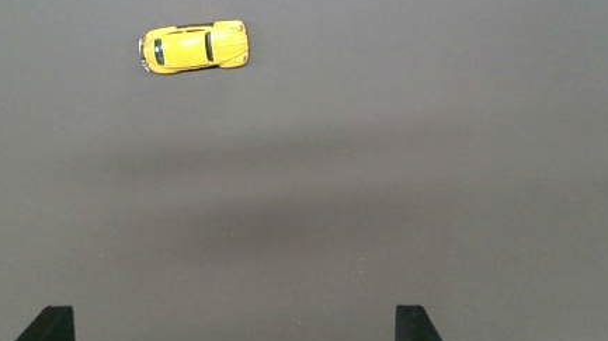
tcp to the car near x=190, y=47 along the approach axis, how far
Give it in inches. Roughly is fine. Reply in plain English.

Ignoring sideways offset, the car near x=190, y=47 is ahead of the fingertips along the tool axis by 15 in.

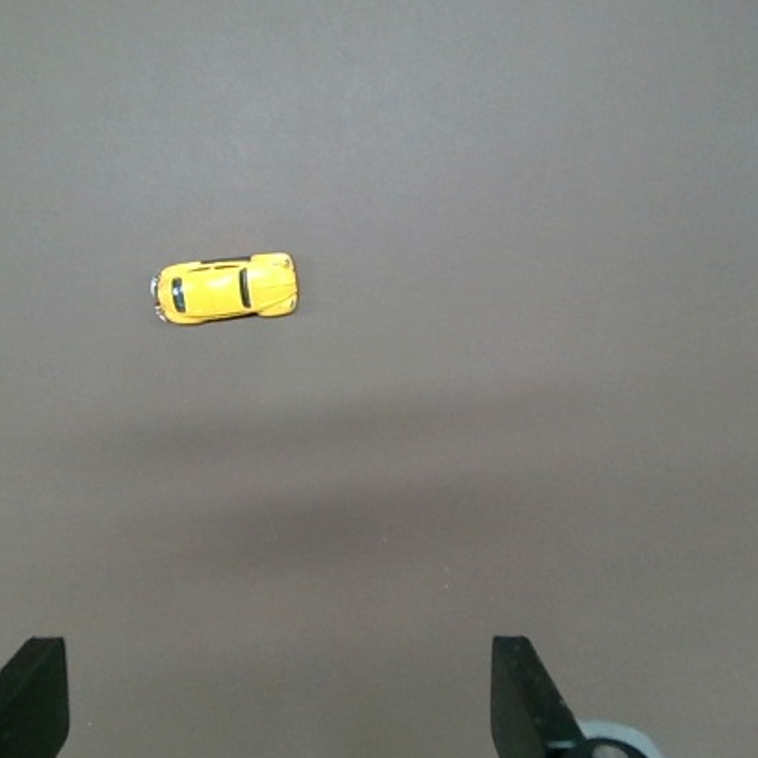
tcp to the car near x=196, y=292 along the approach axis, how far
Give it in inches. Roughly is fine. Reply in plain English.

Ignoring sideways offset, the car near x=196, y=292 is ahead of the fingertips along the tool axis by 15 in.

